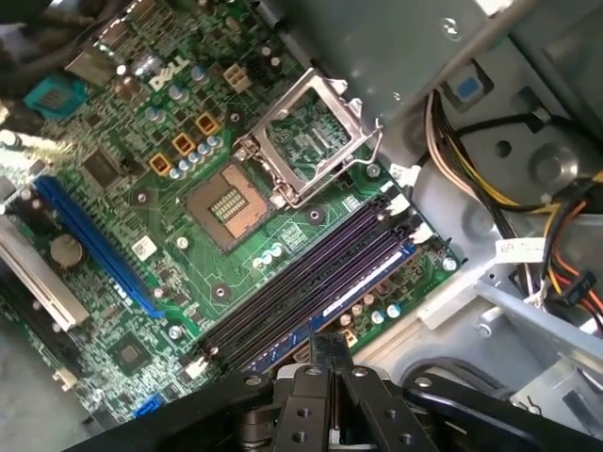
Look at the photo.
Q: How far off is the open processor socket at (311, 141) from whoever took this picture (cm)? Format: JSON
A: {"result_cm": 22.0}
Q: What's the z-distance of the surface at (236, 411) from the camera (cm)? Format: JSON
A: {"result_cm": 10.0}
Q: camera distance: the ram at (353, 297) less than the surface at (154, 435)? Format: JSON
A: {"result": false}
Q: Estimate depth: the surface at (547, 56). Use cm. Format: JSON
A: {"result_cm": 20.8}
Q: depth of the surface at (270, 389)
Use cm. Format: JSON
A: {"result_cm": 10.6}
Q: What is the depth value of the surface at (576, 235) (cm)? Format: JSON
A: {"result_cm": 18.5}
